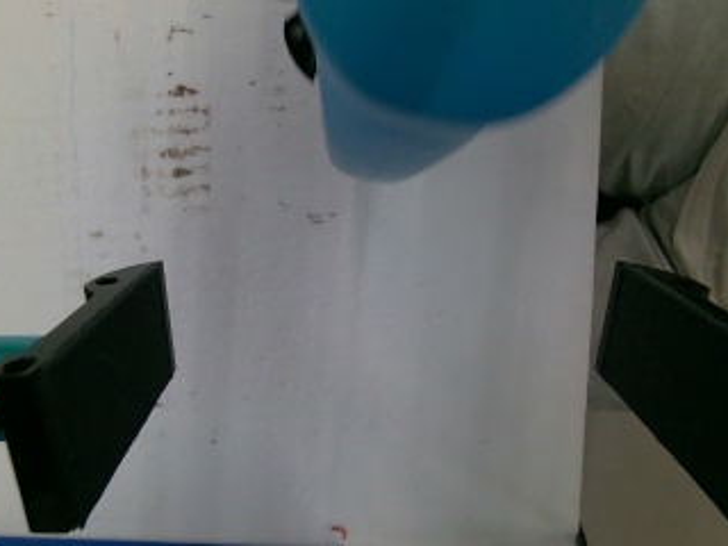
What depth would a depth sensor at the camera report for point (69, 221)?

~27.4 cm

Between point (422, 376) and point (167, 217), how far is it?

~17.4 cm

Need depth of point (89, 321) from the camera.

~7.3 cm

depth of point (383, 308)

~28.6 cm

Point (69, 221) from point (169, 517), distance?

~18.4 cm

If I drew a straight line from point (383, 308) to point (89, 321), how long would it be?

~22.0 cm

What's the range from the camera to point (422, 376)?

~29.0 cm

